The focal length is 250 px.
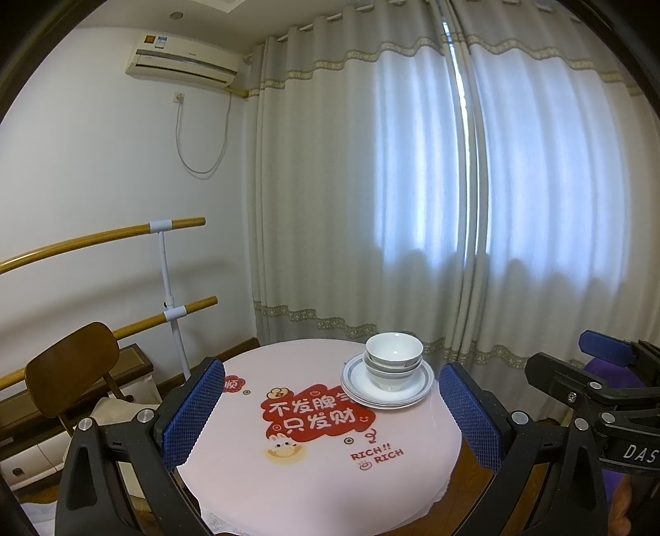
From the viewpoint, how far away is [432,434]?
391 millimetres

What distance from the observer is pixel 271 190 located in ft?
5.182

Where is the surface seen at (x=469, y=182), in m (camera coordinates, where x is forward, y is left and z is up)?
(0.965, -0.625, 0.472)

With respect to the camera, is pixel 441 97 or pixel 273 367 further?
pixel 441 97

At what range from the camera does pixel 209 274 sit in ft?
5.595

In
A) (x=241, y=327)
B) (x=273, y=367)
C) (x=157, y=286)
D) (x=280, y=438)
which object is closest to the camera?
(x=280, y=438)

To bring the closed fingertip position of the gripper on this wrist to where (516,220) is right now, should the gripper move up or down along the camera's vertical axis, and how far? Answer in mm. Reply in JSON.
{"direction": "up", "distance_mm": 338}

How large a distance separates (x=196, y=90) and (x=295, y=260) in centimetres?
143.1

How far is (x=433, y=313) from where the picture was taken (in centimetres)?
120.8

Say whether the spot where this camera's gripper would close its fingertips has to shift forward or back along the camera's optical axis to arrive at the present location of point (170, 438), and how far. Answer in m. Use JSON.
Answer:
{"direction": "back", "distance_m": 0.067}

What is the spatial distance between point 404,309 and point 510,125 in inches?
43.34

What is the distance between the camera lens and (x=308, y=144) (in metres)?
1.376

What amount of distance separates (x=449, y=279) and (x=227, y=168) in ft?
5.306

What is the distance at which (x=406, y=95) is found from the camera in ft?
3.331

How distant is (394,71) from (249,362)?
1521mm

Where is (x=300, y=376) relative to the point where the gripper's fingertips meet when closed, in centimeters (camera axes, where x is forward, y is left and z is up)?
(46.4, 6.7, -17.6)

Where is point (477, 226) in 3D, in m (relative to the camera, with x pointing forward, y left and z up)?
(1.005, -0.661, 0.275)

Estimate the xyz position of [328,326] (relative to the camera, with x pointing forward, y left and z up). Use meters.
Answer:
(1.577, -0.001, -0.232)

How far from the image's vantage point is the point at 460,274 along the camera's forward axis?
1089 mm

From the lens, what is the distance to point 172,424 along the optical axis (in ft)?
0.218

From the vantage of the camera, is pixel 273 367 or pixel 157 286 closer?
pixel 273 367

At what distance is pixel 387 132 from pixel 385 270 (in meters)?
0.727

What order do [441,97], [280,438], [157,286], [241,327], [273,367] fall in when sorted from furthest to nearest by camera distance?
[241,327], [157,286], [441,97], [273,367], [280,438]

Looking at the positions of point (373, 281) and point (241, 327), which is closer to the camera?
point (373, 281)

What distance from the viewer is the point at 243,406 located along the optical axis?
48.2 centimetres

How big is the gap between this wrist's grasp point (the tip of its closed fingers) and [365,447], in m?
0.348

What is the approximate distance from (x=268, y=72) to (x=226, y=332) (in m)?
1.989
